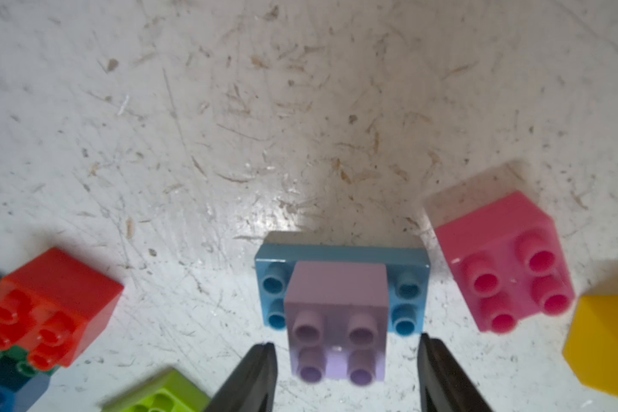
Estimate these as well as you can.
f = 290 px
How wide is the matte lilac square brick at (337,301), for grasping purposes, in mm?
31 mm.
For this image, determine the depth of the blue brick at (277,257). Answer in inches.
4.1 in.
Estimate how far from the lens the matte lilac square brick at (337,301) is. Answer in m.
0.087 m.
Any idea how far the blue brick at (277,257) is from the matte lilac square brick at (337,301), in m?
0.029 m.
